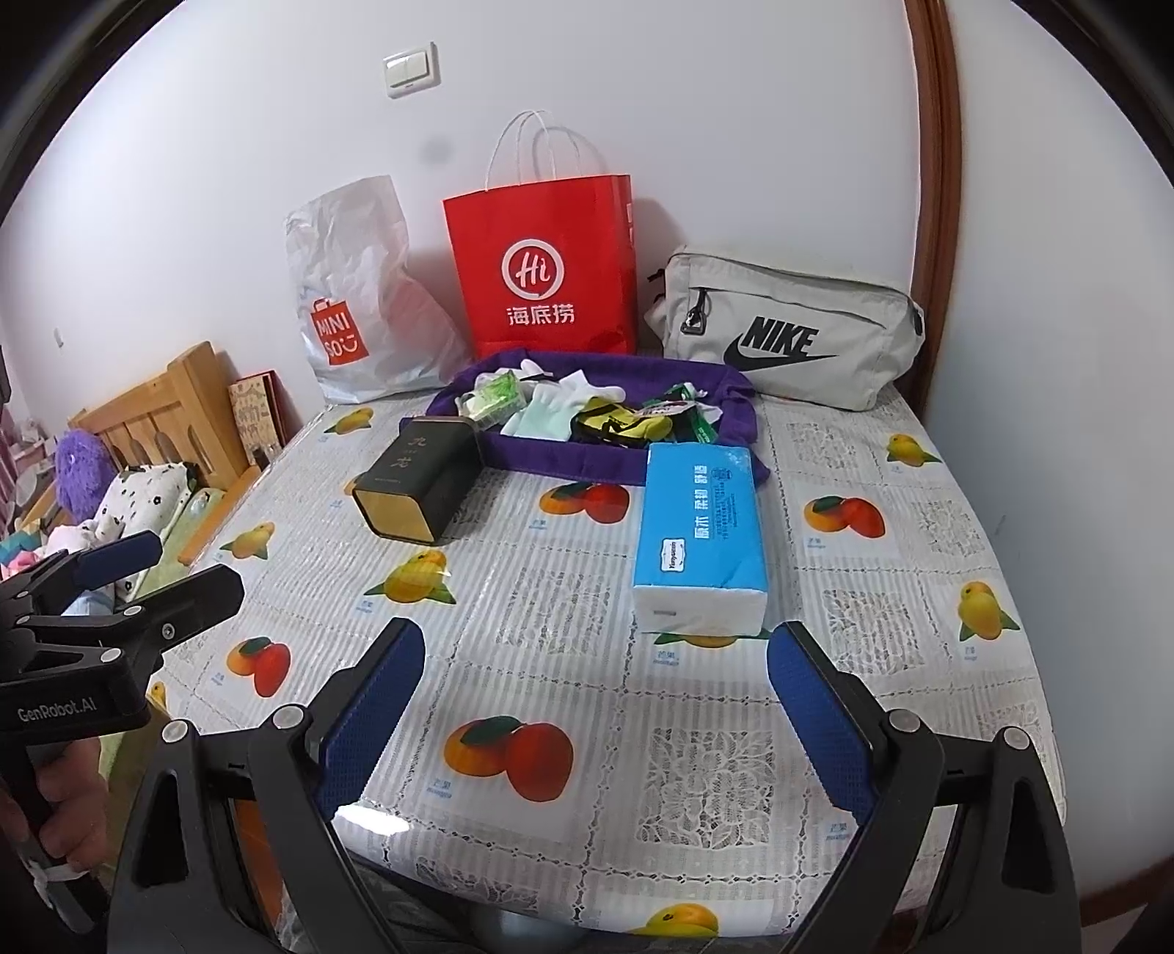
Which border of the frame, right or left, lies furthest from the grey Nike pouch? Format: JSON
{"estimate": "left"}
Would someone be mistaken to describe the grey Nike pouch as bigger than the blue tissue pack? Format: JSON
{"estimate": "no"}
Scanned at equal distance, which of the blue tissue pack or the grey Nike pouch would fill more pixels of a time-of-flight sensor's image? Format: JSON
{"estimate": "the grey Nike pouch"}
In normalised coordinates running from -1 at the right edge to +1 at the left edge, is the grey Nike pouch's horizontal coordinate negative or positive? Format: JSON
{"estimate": "negative"}
